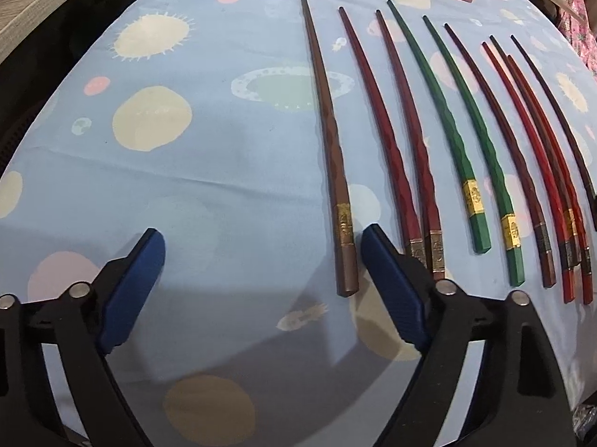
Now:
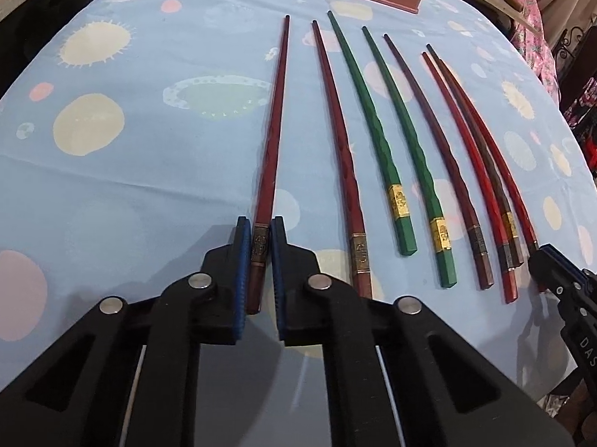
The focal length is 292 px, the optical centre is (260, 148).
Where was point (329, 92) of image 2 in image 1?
[399, 83]
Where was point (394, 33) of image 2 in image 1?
[454, 22]
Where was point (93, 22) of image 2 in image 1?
[147, 15]
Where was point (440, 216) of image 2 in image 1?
[511, 212]
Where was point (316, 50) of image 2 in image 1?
[383, 40]
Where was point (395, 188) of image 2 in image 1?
[470, 183]
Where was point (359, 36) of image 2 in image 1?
[421, 25]
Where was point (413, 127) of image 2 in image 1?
[482, 119]
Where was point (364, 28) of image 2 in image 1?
[424, 17]
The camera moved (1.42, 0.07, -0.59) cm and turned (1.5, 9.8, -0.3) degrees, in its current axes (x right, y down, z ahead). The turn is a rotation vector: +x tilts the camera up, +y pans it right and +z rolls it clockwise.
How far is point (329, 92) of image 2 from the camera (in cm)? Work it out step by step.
Same point in image 1: (399, 83)
Lens distortion: too large to triangulate
Depth ≈ 19.0 cm
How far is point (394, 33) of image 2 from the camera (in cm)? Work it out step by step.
Same point in image 1: (454, 22)
Lens distortion: too large to triangulate
Depth ≈ 26.8 cm
